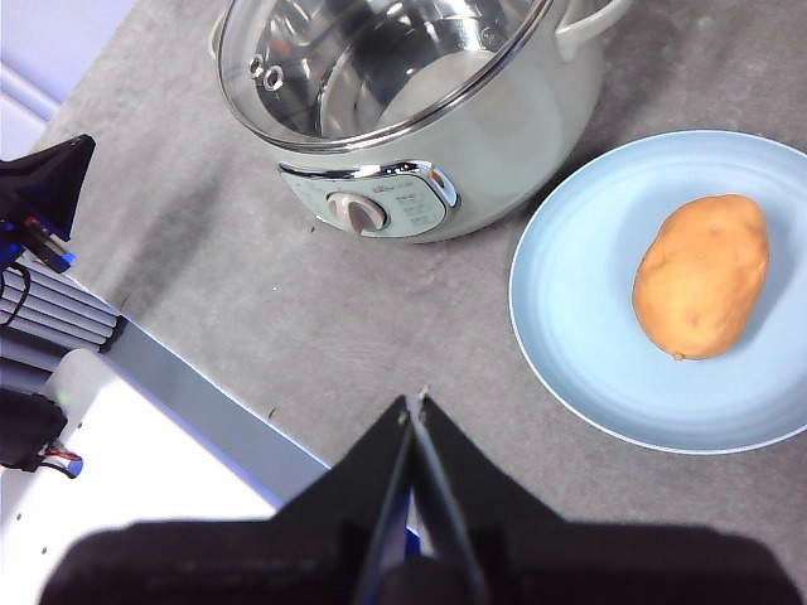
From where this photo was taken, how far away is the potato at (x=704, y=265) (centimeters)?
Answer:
29.4 cm
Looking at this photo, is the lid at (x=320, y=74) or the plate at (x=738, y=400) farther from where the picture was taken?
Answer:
the lid
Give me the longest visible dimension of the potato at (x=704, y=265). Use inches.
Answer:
3.6 in
